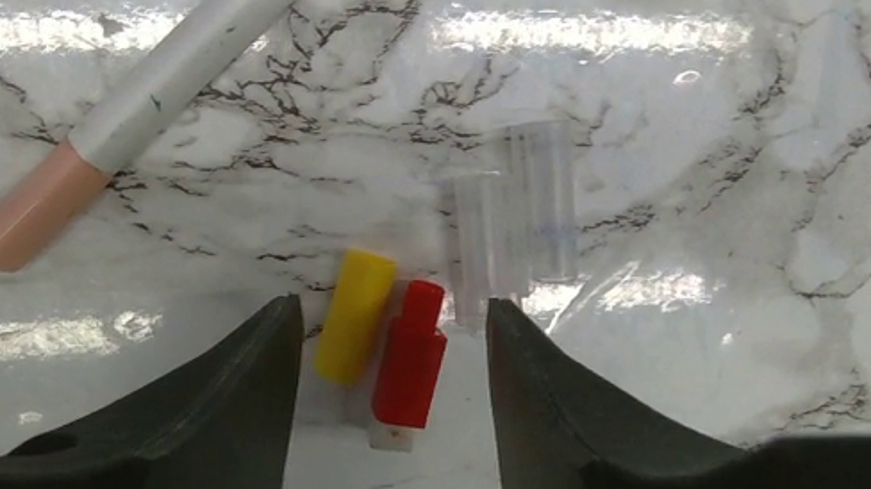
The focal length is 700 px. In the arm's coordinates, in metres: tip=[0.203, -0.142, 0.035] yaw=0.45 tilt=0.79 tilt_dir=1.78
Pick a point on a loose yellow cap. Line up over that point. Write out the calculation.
Loose yellow cap: at (356, 314)
Where the gripper would land: (380, 299)
Error right in the image: about -0.005 m
Error up in the image: about -0.004 m
Image right, in the arm's axes = (cos(yaw), sin(yaw)) = (cos(0.45), sin(0.45)) = (0.900, 0.435)
Image up, in the arm's axes = (-sin(yaw), cos(yaw)) = (-0.435, 0.900)
Move = error right * image right + error up * image up = -0.005 * (0.900, 0.435) + (-0.004) * (-0.435, 0.900) = (-0.003, -0.006) m
Goal = tip + move = (0.203, -0.142) + (-0.003, -0.006) = (0.200, -0.148) m
Distance to move = sqrt((-0.003)^2 + (-0.006)^2) = 0.007 m
Lined up before the move (within 0.02 m)? 0.007 < 0.02, so yes
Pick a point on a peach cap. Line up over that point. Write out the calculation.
Peach cap: at (40, 207)
Where the gripper would land: (380, 299)
Error right in the image: about -0.072 m
Error up in the image: about 0.024 m
Image right, in the arm's axes = (cos(yaw), sin(yaw)) = (cos(0.45), sin(0.45)) = (0.900, 0.435)
Image up, in the arm's axes = (-sin(yaw), cos(yaw)) = (-0.435, 0.900)
Move = error right * image right + error up * image up = -0.072 * (0.900, 0.435) + 0.024 * (-0.435, 0.900) = (-0.075, -0.010) m
Goal = tip + move = (0.203, -0.142) + (-0.075, -0.010) = (0.128, -0.152) m
Distance to move = sqrt((-0.075)^2 + (-0.010)^2) = 0.076 m
Lined up before the move (within 0.02 m)? 0.076 >= 0.02, so no
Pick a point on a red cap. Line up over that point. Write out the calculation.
Red cap: at (413, 354)
Where the gripper would land: (380, 299)
Error right in the image: about 0.007 m
Error up in the image: about -0.012 m
Image right, in the arm's axes = (cos(yaw), sin(yaw)) = (cos(0.45), sin(0.45)) = (0.900, 0.435)
Image up, in the arm's axes = (-sin(yaw), cos(yaw)) = (-0.435, 0.900)
Move = error right * image right + error up * image up = 0.007 * (0.900, 0.435) + (-0.012) * (-0.435, 0.900) = (0.012, -0.008) m
Goal = tip + move = (0.203, -0.142) + (0.012, -0.008) = (0.215, -0.150) m
Distance to move = sqrt(0.012^2 + (-0.008)^2) = 0.014 m
Lined up before the move (within 0.02 m)? 0.014 < 0.02, so yes
